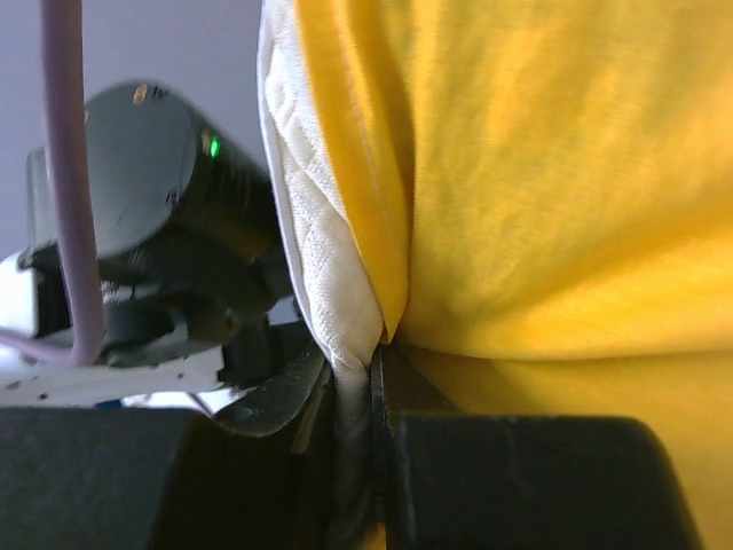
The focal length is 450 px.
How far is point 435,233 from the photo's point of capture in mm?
135

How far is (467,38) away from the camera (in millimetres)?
123

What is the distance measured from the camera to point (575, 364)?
0.131 metres

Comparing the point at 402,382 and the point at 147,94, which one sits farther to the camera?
the point at 147,94

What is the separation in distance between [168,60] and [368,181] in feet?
1.768

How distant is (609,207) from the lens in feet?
0.407

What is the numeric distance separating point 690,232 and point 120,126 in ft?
0.547

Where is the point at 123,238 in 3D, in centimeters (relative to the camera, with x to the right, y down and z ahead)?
(-7.7, -1.0, 13.7)

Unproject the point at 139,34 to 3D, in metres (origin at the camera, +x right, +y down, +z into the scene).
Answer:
(-0.273, -0.274, 0.514)

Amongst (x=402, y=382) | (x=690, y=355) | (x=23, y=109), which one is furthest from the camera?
(x=23, y=109)

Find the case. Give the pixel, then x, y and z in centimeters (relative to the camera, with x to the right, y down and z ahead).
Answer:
(527, 171), at (4.4, -2.9, 13.0)

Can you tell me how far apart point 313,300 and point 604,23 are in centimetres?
10.3

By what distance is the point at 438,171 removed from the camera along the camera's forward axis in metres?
0.134

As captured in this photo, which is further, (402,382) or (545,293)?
(545,293)

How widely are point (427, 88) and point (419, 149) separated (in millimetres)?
17

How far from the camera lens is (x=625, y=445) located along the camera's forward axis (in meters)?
0.032

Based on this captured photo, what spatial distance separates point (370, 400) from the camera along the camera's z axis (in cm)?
8.1

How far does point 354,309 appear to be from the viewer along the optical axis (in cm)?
11.2

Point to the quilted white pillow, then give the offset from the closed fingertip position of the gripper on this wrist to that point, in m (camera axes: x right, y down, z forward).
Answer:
(315, 229), offset (-0.010, -0.029, -0.036)
